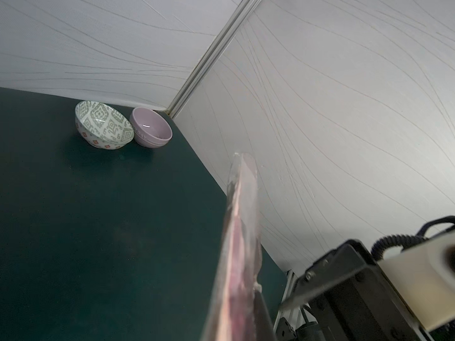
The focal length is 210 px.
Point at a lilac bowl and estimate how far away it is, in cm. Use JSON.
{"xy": [154, 123], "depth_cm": 61.1}
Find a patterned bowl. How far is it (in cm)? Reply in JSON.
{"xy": [104, 127], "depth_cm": 47.2}
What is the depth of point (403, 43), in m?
0.548
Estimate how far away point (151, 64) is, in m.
0.617
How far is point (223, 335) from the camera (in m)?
0.068
